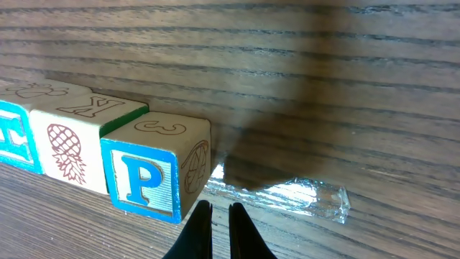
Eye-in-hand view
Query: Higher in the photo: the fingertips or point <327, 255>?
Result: The fingertips
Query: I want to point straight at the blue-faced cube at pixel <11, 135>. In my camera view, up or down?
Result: Up
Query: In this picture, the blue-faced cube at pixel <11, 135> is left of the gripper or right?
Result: Left
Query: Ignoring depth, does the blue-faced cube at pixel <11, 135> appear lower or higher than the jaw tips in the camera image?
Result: Higher
